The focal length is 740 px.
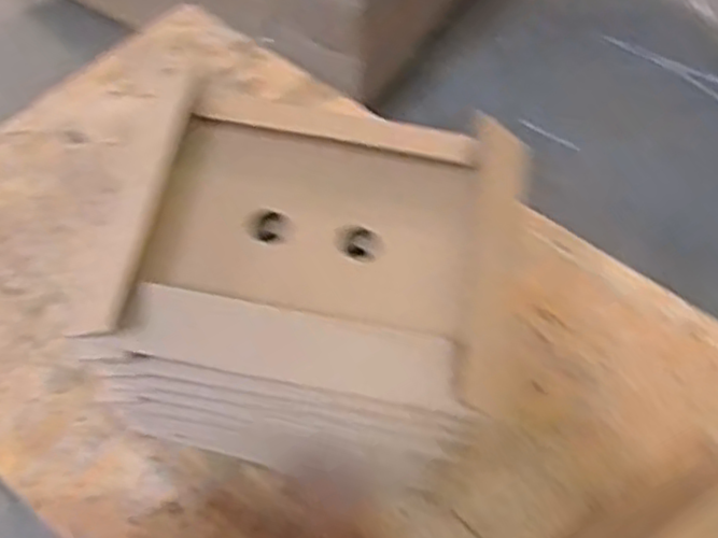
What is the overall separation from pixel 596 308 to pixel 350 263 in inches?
13.70

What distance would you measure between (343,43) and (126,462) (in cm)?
121.5

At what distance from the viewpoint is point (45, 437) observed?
2.266ft

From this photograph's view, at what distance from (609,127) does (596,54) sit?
26.6 centimetres

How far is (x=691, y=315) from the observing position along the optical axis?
0.810 meters

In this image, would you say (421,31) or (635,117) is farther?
(635,117)

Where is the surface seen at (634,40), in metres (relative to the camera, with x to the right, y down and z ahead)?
(0.882, -0.735, 2.468)

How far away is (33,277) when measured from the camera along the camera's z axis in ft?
2.541

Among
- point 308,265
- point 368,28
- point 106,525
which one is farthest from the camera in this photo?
point 368,28

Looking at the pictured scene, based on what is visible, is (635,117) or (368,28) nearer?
(368,28)

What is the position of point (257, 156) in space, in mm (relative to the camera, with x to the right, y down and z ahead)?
(-81, -89, 587)

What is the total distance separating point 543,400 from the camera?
0.770 meters

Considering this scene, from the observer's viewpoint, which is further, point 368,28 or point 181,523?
point 368,28

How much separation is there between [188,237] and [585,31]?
2.282 m

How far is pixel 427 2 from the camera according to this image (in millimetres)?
1935

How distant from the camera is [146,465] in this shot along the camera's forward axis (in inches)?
26.63

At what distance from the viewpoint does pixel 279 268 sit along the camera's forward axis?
0.566m

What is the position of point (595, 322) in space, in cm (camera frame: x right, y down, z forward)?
(24.9, 5.7, 80.2)

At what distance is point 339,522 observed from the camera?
2.169 ft

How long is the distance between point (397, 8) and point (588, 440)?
125.4cm

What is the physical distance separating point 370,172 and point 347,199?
2.9 centimetres

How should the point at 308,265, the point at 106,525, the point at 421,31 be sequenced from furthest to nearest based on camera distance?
the point at 421,31
the point at 106,525
the point at 308,265

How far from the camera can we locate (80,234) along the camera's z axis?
32.23 inches
